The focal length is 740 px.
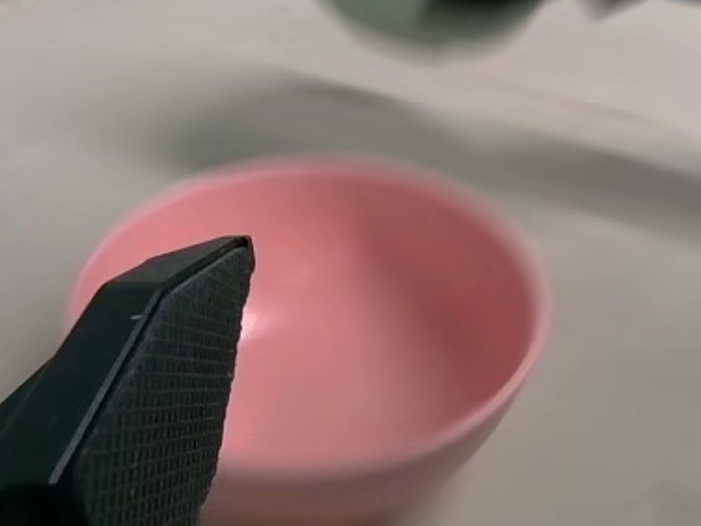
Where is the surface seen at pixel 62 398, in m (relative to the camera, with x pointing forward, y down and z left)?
(0.066, 0.011, 0.024)

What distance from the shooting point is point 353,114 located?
1.394 ft

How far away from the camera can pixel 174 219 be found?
268 mm

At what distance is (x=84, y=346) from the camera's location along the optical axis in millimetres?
72

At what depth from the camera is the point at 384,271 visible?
279mm

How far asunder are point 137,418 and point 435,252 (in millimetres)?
205

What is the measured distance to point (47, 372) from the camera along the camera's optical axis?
7.0cm

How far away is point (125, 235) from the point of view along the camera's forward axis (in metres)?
0.254

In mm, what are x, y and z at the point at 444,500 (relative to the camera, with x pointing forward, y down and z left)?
(224, 71, -28)

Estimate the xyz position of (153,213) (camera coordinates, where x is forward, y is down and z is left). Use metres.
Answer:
(0.263, -0.017, 0.067)

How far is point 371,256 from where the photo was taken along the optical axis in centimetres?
28.1

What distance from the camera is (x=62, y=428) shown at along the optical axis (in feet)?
0.208

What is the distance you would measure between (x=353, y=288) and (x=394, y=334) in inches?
0.98

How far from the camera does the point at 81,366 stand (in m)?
0.070

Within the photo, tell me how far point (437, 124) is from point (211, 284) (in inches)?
13.54
